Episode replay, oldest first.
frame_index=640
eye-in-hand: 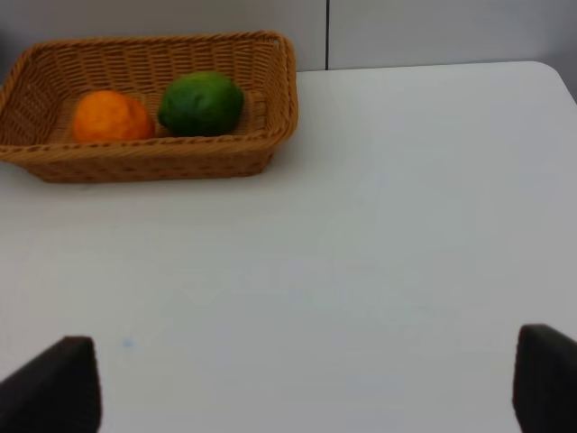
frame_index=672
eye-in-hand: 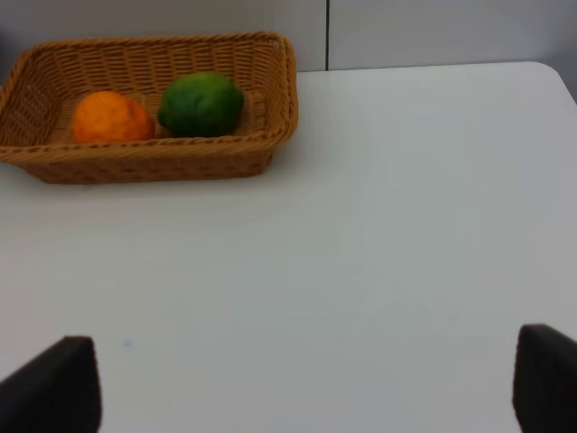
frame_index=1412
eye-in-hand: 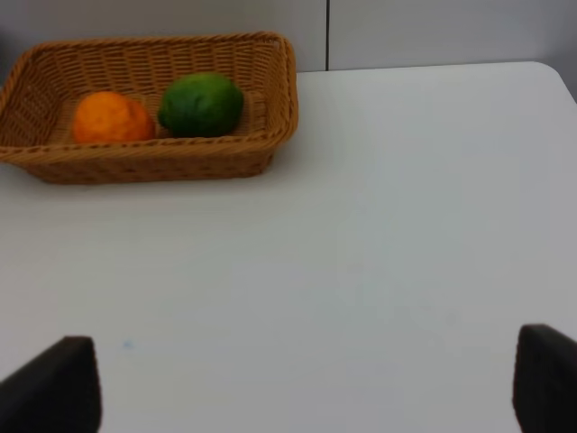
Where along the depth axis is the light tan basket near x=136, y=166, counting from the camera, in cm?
About 52.1 cm.

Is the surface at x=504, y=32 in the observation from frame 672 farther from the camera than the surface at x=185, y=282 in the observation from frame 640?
Yes.

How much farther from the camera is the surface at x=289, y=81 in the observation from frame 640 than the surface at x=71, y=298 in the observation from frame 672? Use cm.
9.4 cm.

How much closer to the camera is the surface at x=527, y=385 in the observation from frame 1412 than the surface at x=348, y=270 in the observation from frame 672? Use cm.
35.9 cm.

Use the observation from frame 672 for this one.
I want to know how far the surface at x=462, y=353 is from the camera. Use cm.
About 41.6 cm.

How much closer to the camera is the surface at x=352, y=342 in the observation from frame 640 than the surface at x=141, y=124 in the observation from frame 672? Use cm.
9.7 cm.

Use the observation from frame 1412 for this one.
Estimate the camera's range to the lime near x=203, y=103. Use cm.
About 54.3 cm.

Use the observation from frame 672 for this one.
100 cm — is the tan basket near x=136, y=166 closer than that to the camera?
Yes.

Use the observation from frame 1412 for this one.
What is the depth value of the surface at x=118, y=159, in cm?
About 49.1 cm.

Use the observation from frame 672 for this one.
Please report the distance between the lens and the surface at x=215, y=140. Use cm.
About 49.5 cm.

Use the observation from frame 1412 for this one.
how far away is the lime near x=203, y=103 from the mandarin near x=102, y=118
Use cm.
About 9.6 cm.

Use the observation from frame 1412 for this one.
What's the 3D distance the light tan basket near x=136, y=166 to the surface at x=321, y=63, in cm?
About 28.1 cm.

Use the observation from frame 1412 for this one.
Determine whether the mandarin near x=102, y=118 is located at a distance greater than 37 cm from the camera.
Yes.

